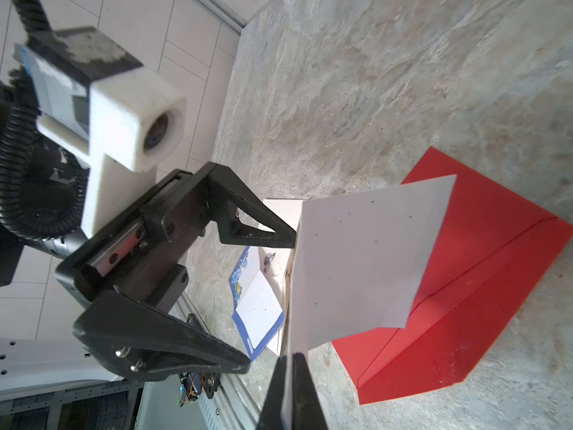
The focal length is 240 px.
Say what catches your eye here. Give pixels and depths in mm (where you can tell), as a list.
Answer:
- envelope [475, 297]: 189 mm
- letter [363, 261]

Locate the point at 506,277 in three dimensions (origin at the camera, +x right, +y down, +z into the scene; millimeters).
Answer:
(165, 45, 179)

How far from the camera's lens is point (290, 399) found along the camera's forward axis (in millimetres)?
66

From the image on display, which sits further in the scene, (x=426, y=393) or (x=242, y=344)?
(x=242, y=344)

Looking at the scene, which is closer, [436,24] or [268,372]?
[436,24]

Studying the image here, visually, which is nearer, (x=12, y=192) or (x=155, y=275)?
(x=12, y=192)

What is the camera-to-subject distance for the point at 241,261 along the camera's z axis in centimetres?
47.1

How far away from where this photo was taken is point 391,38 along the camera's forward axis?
0.311m

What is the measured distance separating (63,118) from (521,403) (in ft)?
0.994

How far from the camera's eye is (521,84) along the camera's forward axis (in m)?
0.203

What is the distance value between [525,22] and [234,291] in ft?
1.622

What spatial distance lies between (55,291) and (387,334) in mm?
794

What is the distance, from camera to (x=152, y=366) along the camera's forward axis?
13.2 centimetres

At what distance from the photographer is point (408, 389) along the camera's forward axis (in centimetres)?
21.0

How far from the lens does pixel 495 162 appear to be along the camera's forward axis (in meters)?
0.203

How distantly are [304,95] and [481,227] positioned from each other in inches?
12.92

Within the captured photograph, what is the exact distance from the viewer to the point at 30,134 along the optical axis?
0.386 feet

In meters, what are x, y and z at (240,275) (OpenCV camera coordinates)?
(-0.090, 0.112, 0.464)
